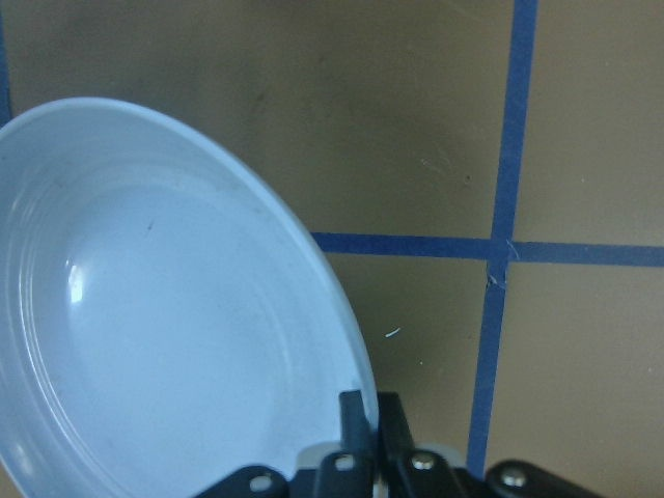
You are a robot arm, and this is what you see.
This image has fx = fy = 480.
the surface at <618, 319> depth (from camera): 0.23 m
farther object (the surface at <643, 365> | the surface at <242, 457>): The surface at <643, 365>
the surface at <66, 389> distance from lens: 0.22 m
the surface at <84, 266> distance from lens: 0.21 m
